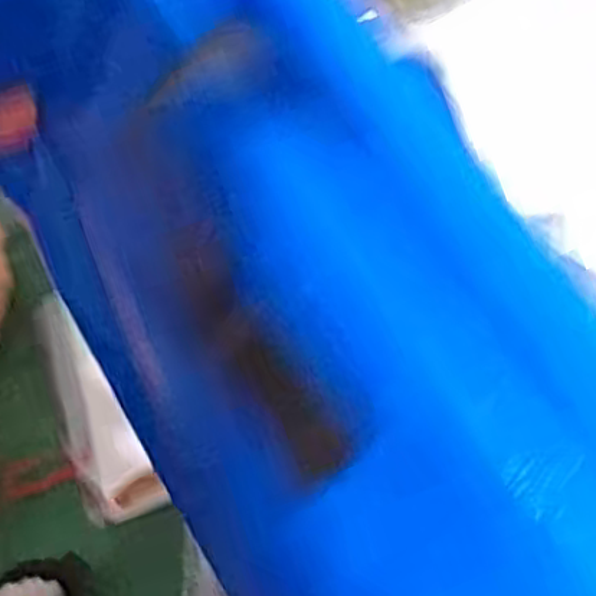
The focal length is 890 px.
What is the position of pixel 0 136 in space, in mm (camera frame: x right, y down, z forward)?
(-124, -67, 380)

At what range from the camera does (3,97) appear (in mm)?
374

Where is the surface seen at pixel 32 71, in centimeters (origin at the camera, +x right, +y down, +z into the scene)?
(-10.6, -9.0, 36.4)

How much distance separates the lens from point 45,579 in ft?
2.952

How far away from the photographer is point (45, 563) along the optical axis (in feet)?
3.022

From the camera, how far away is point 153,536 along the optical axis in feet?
3.087

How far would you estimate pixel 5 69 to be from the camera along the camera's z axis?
14.38 inches

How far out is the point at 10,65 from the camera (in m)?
0.363

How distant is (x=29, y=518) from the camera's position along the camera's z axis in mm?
967

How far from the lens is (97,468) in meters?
0.984

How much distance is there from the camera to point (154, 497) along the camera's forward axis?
0.951 metres

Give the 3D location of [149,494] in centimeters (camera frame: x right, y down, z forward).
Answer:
(-15.9, 21.1, 95.3)
